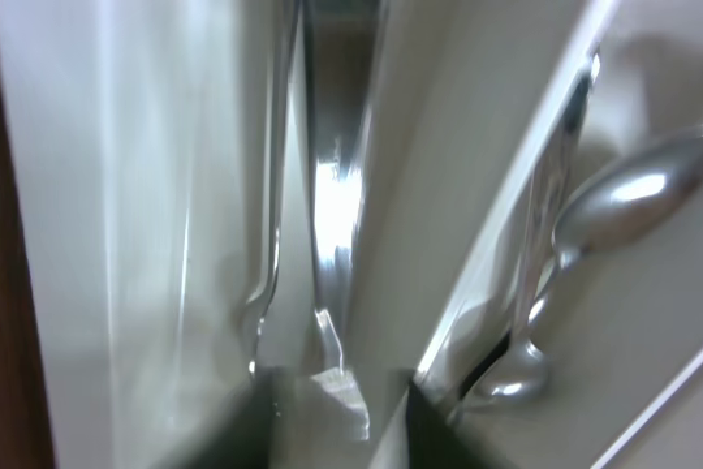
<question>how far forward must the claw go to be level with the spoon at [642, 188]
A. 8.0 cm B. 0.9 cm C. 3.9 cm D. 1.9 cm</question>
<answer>A. 8.0 cm</answer>
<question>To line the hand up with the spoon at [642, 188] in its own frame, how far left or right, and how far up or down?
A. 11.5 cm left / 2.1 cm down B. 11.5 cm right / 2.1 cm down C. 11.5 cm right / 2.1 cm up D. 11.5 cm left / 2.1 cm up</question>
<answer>C. 11.5 cm right / 2.1 cm up</answer>
